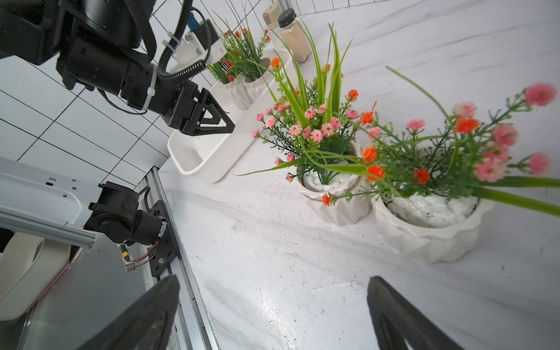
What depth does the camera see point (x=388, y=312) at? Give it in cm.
8.0 centimeters
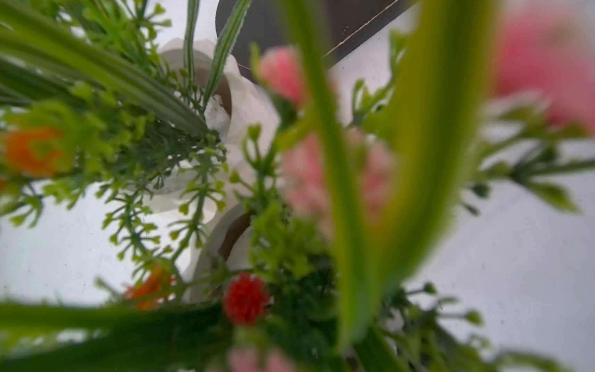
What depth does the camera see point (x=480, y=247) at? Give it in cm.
14.9 centimeters
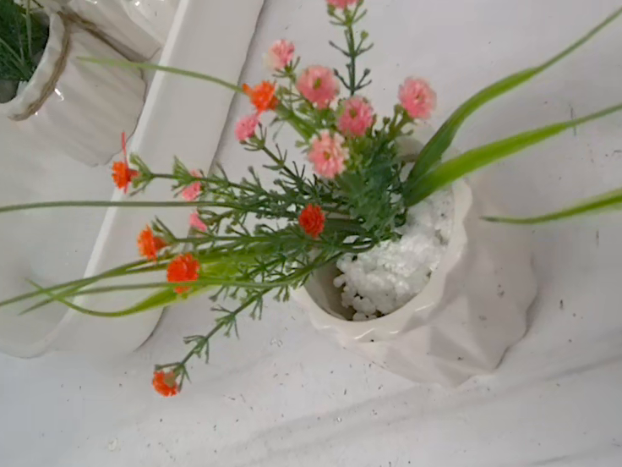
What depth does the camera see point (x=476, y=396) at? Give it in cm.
25.0 centimeters
